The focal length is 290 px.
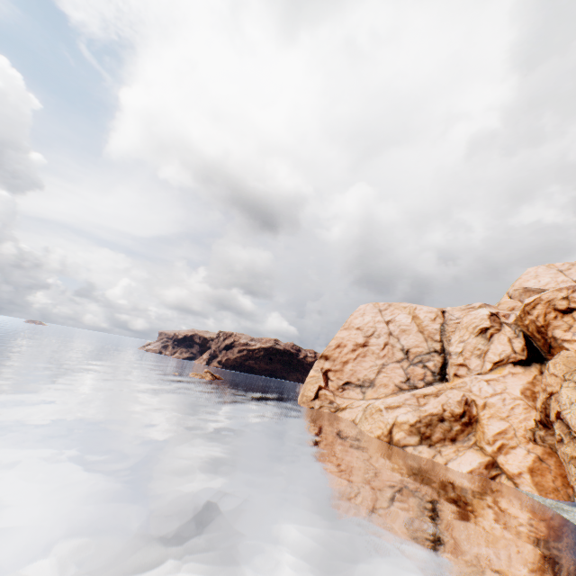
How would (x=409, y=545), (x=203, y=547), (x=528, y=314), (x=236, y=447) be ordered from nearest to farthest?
(x=203, y=547) < (x=409, y=545) < (x=236, y=447) < (x=528, y=314)

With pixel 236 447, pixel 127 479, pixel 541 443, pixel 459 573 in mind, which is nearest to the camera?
pixel 459 573

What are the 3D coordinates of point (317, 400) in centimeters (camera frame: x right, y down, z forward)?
(591, 2264, 5819)

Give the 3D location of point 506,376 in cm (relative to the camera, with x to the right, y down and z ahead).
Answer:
(3083, 1252, 4069)

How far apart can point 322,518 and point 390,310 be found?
64324 mm

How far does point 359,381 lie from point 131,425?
49416 millimetres

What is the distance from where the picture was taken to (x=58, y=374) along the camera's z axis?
44531 mm

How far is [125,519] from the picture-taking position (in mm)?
13352

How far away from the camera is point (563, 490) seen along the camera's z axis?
92.7 feet

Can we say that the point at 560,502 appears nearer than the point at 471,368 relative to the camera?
Yes

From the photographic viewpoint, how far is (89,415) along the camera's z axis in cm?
2762

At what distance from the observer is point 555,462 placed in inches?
1188

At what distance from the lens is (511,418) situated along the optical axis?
1342 inches

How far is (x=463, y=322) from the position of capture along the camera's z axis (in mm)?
54438

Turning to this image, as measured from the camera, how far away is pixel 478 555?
15.6 metres

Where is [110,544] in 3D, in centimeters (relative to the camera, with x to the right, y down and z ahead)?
(-718, 1039, 1164)

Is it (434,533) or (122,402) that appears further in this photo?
(122,402)

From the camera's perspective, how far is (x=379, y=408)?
143 feet

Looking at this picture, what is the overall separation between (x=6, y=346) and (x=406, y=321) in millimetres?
93608

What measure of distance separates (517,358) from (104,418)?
174ft

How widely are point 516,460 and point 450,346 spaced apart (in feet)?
82.1

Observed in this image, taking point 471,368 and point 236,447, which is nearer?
point 236,447

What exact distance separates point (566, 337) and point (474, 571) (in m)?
37.7
